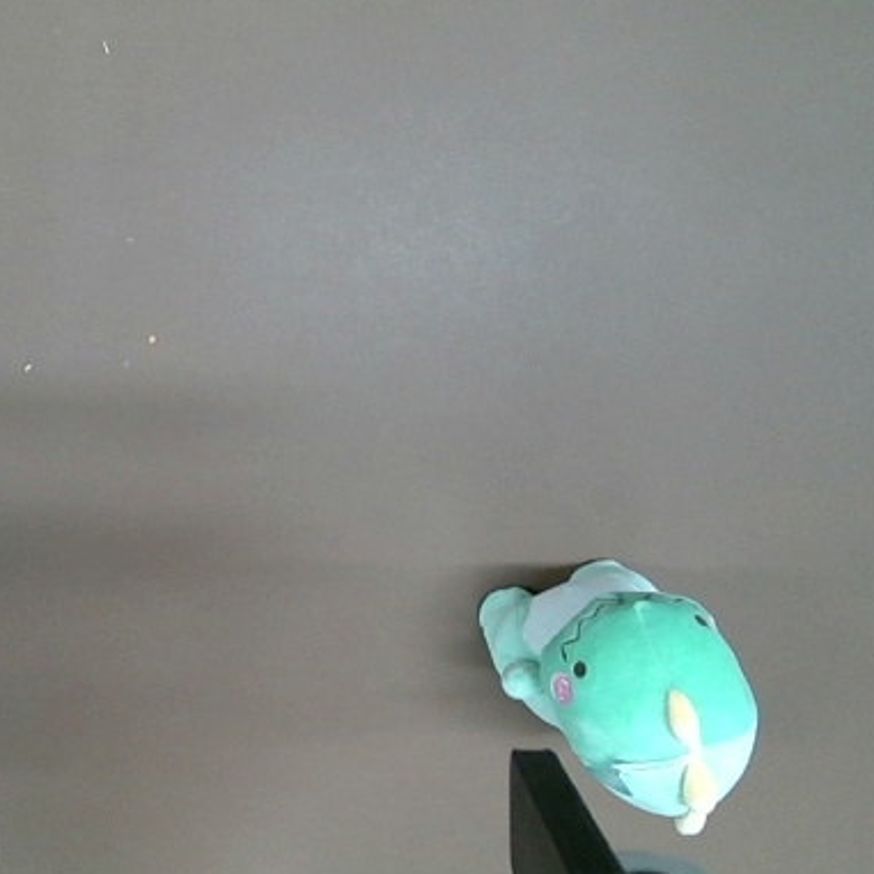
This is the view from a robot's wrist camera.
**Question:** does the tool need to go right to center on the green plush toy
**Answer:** yes

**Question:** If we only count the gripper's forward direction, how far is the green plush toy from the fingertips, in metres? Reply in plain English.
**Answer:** 0.259 meters or so.

